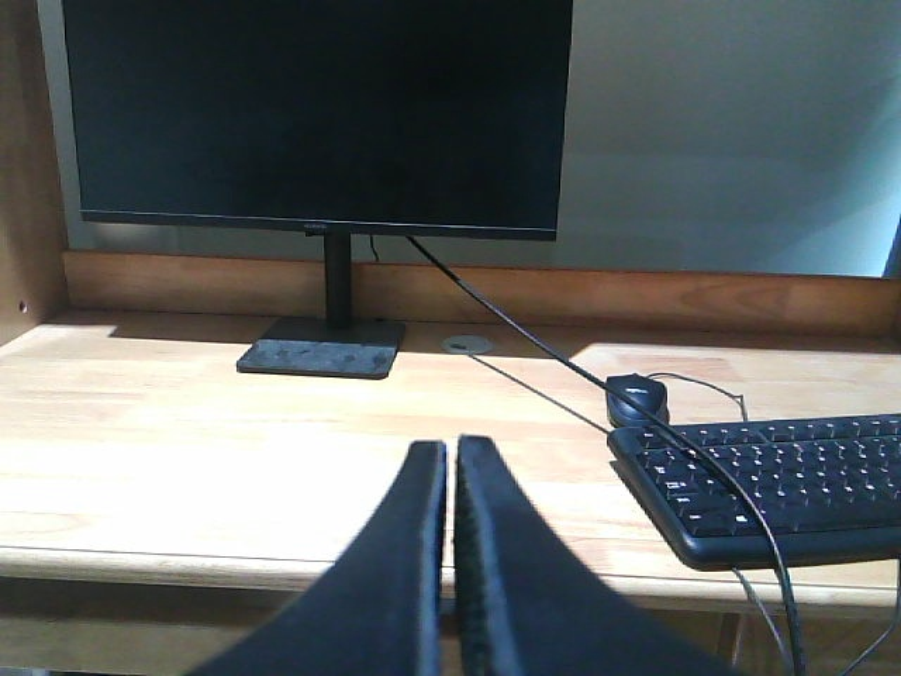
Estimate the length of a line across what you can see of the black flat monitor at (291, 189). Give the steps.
Real size ≈ 53.1 cm
Edge pixels: (80, 189), (559, 189)
Apparent size = 559 - 80 = 479 px
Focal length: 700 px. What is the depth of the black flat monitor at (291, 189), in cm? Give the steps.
Depth = focal length · real size / apparent size = 700 · 53.1 / 479 = 77.6 cm
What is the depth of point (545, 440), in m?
0.668
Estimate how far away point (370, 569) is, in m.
0.078
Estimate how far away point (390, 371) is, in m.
0.804
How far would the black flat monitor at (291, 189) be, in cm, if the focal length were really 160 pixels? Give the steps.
Depth = focal length · real size / apparent size = 160 · 53.1 / 479 = 17.7 cm
